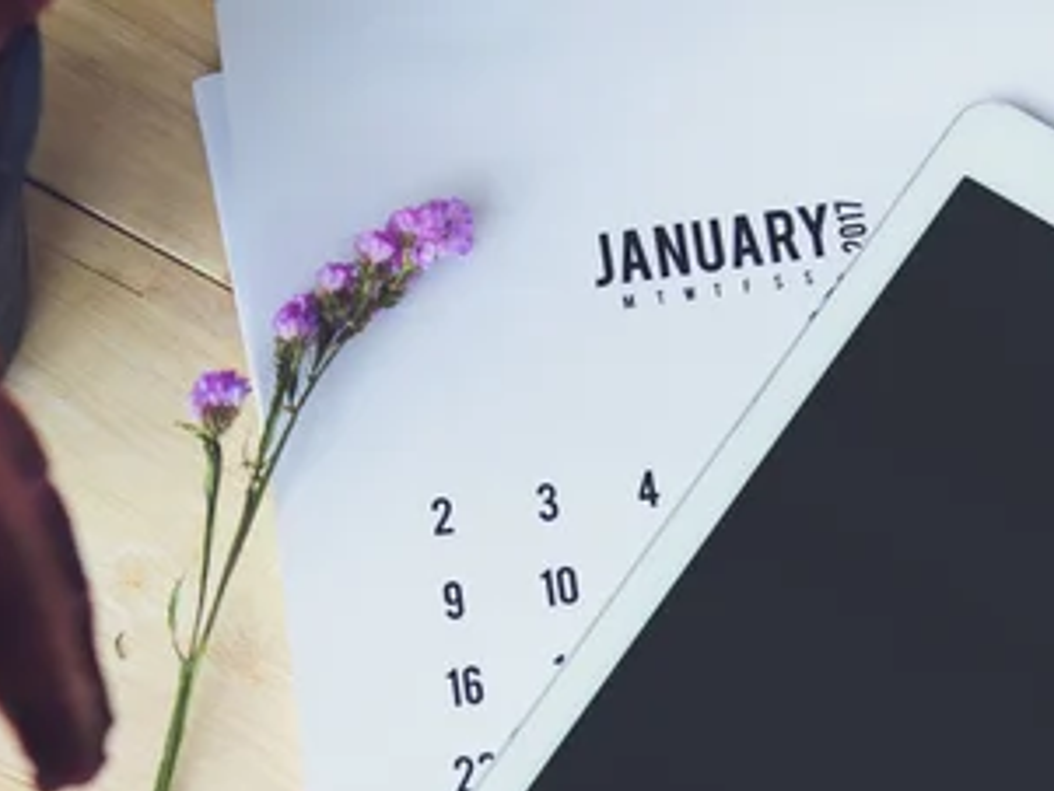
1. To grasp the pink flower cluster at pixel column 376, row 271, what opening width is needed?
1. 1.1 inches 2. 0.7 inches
2
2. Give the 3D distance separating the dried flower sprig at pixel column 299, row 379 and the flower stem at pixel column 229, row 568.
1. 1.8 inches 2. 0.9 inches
1
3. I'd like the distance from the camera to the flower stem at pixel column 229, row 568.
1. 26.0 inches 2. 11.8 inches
1
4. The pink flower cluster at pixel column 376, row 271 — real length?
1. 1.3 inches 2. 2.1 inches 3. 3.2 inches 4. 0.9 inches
2
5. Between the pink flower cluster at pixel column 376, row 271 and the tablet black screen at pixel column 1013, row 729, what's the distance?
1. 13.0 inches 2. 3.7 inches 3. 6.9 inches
3
